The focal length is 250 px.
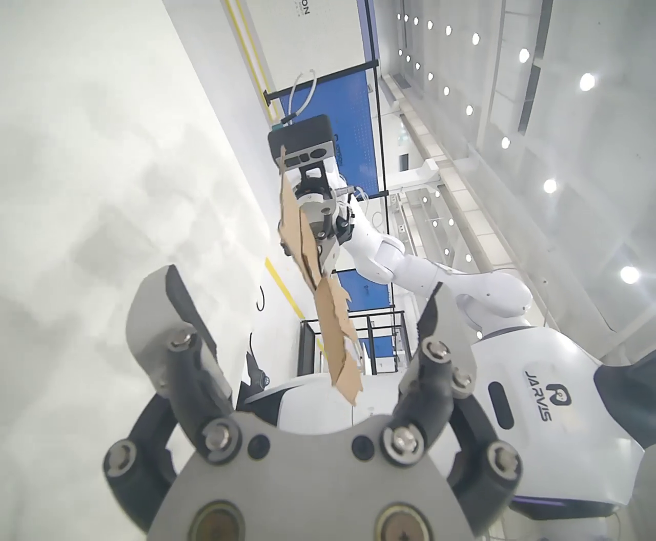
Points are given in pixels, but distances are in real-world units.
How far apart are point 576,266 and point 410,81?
5.544m

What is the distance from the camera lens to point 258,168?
2283 millimetres

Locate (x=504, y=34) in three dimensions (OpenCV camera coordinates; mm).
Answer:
(2921, -3685, 3324)

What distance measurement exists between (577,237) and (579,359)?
4272 mm

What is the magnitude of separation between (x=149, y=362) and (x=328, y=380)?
570mm

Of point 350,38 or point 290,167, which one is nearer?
point 290,167

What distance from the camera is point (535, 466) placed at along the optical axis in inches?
11.99

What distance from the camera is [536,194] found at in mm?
3646

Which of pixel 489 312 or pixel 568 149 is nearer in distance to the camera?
pixel 489 312

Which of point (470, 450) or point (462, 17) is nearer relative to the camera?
point (470, 450)

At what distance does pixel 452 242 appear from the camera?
549.5 cm

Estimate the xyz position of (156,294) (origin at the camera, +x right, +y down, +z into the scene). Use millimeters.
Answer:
(-60, 7, 92)

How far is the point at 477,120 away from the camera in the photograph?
4.458 m

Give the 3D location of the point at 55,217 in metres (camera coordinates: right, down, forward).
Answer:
(-0.235, -0.053, 0.207)

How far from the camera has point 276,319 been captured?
210.8 cm

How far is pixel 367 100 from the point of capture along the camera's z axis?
257.1 centimetres

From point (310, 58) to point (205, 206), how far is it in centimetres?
276.9

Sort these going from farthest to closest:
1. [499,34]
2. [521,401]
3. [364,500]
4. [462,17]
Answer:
[462,17] > [499,34] > [521,401] > [364,500]

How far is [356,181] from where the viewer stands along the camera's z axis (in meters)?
3.325

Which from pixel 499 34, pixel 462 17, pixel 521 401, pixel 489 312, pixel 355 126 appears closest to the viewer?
pixel 521 401

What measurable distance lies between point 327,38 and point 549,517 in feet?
10.487

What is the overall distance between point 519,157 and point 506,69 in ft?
4.484

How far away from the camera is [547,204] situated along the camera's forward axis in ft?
11.471
